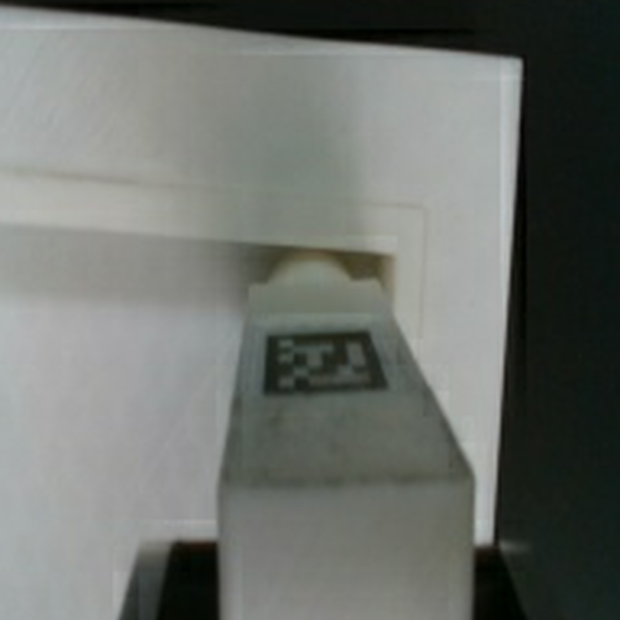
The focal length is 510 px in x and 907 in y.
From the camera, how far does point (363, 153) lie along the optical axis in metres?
0.120

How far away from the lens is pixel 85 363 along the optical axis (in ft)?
0.488

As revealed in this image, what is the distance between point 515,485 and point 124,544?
0.391ft

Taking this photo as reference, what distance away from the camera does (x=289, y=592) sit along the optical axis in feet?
0.213

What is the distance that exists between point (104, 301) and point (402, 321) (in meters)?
0.085

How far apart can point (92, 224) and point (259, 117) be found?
4.2cm

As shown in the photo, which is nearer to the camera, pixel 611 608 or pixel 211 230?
pixel 211 230

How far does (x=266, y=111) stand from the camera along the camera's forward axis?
11.8 centimetres

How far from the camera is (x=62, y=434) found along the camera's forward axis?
0.495 feet

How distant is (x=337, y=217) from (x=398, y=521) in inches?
2.49

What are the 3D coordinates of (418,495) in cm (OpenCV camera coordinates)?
(1.4, 1.3, 6.4)

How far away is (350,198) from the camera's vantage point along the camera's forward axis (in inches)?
4.75

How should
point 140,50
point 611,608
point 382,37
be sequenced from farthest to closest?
1. point 611,608
2. point 382,37
3. point 140,50

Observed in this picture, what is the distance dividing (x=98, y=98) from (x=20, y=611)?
0.324 feet

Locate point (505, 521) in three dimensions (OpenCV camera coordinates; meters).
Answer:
(0.060, 0.036, 0.158)

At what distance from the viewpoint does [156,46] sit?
11.5cm

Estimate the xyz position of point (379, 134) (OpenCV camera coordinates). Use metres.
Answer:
(0.016, -0.023, 0.119)

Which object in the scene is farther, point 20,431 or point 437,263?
point 20,431

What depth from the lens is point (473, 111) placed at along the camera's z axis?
0.119m

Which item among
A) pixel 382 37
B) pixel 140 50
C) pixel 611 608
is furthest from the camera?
pixel 611 608

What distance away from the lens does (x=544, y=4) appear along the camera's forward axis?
142 millimetres

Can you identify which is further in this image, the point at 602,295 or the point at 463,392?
the point at 602,295

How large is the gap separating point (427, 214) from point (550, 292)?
2.05 inches
